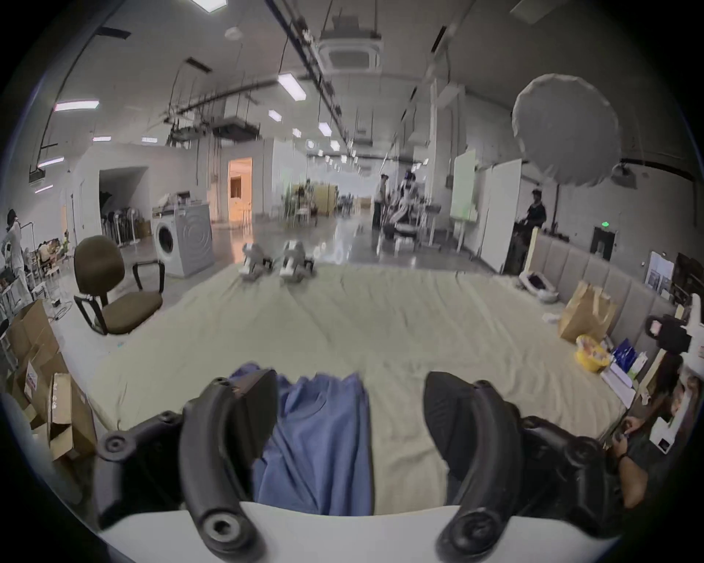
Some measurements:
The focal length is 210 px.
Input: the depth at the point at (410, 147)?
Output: 623 cm
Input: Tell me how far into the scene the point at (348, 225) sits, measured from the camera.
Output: 580 cm
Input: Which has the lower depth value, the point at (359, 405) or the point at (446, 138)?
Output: the point at (359, 405)
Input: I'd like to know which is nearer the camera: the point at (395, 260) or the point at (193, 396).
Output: the point at (193, 396)
